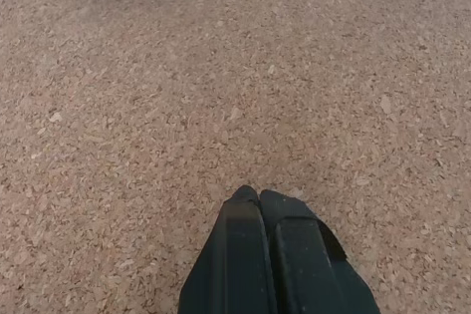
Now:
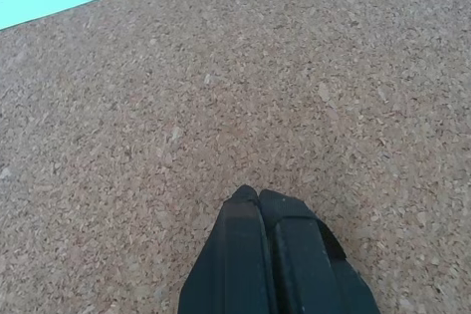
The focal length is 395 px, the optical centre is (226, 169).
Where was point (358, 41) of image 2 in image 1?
[425, 64]
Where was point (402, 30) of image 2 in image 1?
[469, 63]
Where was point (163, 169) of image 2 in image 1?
[218, 145]
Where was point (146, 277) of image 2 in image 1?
[189, 244]
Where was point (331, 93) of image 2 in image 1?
[393, 107]
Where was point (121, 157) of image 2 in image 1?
[177, 125]
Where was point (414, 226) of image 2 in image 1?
[463, 247]
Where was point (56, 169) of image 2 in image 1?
[108, 124]
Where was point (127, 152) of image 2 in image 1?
[183, 121]
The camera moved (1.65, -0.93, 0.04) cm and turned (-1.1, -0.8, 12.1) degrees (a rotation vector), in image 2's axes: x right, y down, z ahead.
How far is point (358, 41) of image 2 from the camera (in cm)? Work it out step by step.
Match in image 1: (425, 64)
Lens distortion: small
Corrected for the turn = (425, 64) rotated by (1.1, 0.8, -12.1) degrees = (406, 15)
Parallax in x = 406 - 358 = 48 px
Pixels from centre = 406 - 226 = 180 px
Depth = (focal length * move right - pixels from centre * move ahead) / parallax = (395 * 1.65 - 180 * 0.04) / 48 = (651.75 - 7.2) / 48 = 644.55 / 48 = 13.4 cm
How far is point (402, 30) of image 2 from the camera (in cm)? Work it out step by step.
Match in image 1: (469, 63)
Lens distortion: small
Corrected for the turn = (469, 63) rotated by (1.1, 0.8, -12.1) degrees = (449, 4)
Parallax in x = 449 - 402 = 47 px
Pixels from centre = 449 - 226 = 223 px
Depth = (focal length * move right - pixels from centre * move ahead) / parallax = (395 * 1.65 - 223 * 0.04) / 47 = (651.75 - 8.92) / 47 = 642.83 / 47 = 13.7 cm
